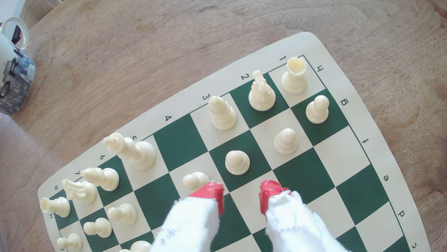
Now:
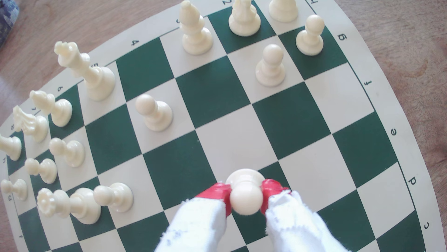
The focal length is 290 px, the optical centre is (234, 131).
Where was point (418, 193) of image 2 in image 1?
[406, 222]
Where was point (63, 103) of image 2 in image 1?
[109, 172]
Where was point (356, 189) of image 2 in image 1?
[355, 225]
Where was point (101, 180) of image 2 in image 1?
[155, 234]
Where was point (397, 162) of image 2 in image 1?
[388, 201]
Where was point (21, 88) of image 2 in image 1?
[58, 151]
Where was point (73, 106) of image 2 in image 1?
[119, 173]
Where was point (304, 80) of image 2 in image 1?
[313, 146]
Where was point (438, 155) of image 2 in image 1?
[425, 189]
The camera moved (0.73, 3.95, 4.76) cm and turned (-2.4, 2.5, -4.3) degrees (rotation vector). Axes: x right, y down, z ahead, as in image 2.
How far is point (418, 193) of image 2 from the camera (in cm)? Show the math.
Match in image 1: (406, 222)
Lens distortion: too large to triangulate
Estimated depth ≈ 15.5 cm
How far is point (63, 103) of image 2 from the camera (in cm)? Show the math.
Match in image 1: (109, 172)
Lens distortion: too large to triangulate
Estimated depth ≈ 17.9 cm
